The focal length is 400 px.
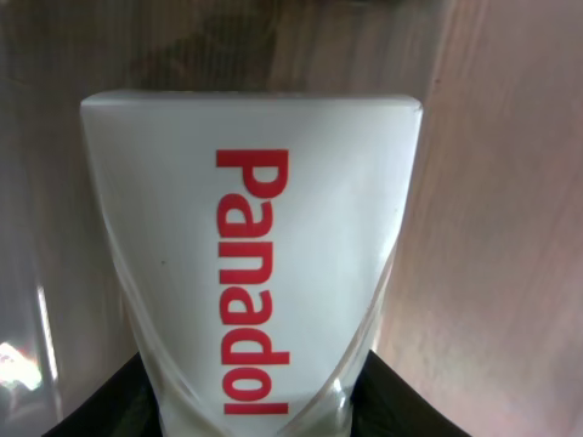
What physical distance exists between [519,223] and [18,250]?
159mm

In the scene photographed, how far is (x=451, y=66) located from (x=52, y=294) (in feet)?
0.454

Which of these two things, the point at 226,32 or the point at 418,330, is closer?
the point at 226,32

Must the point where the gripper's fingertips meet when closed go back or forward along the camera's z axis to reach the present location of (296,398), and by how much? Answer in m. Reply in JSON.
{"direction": "back", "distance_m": 0.021}

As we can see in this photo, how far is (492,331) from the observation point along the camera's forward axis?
15.0 cm

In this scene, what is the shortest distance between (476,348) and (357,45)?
0.117m

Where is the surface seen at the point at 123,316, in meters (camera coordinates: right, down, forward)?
(-0.056, 0.033, 0.127)

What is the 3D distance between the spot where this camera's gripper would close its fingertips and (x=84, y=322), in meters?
0.068

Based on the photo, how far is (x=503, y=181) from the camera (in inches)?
5.02

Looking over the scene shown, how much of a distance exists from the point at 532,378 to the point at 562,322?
0.027 m

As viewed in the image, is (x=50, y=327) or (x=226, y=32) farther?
(x=50, y=327)

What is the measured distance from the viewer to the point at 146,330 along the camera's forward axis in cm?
6.8

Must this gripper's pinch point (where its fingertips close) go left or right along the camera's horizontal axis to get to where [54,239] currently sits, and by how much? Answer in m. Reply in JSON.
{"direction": "left", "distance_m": 0.064}

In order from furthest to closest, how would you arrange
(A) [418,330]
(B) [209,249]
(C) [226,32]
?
(A) [418,330]
(C) [226,32]
(B) [209,249]

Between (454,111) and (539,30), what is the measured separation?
29 millimetres

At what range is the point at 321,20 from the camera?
103mm

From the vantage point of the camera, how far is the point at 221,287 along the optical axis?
67 mm

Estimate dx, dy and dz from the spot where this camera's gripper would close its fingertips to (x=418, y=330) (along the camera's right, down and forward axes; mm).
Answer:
(54, 6, 51)

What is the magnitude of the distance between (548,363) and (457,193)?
8.6cm

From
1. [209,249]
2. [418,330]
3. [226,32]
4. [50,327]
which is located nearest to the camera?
[209,249]

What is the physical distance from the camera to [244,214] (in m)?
0.064

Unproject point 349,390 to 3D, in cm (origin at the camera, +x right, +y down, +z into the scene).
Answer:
(1.1, 3.3, 7.6)

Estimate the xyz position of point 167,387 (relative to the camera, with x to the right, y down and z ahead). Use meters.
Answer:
(-0.023, 0.032, 0.071)

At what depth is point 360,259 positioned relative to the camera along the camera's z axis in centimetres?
6.9

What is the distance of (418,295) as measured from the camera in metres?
0.140

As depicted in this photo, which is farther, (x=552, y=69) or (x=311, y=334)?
(x=552, y=69)

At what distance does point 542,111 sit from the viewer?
0.121 meters
